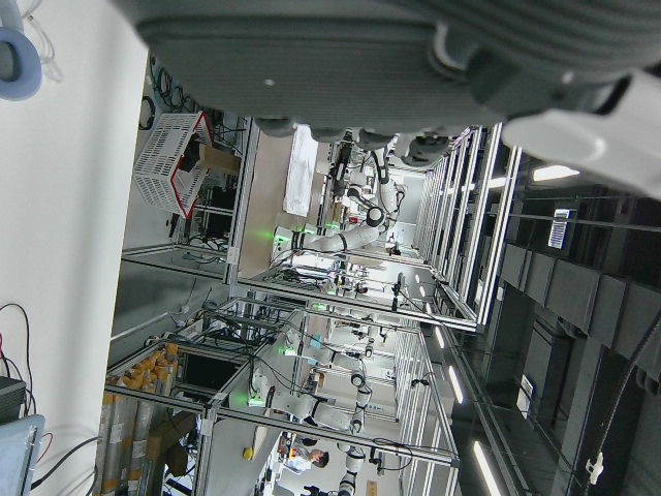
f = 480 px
[INFO] distance camera to pixel (386, 16): 8 centimeters
[INFO] camera range to pixel (357, 48): 9 centimeters
[INFO] closer to viewer pixel (448, 136) vs pixel (300, 35): Pixel (300, 35)
